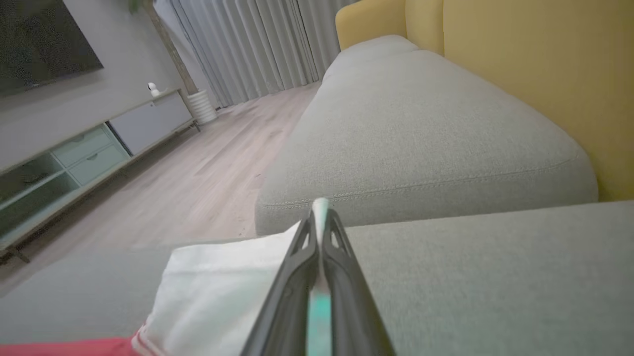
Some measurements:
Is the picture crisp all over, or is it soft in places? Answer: It is somewhat soft and hazy, with the gripper and the fabric near it looking blurry.
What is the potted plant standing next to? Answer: The low TV cabinet and the curtain
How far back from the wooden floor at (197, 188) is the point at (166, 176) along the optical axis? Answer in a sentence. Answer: Seen from the camera, the point at (166, 176) lies further off than the wooden floor at (197, 188) by about 0.34 m.
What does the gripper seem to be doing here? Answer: It seems to be picking up or handling a white and red piece of fabric on the sofa.
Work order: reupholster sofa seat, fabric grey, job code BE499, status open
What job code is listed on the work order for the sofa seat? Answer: BE499
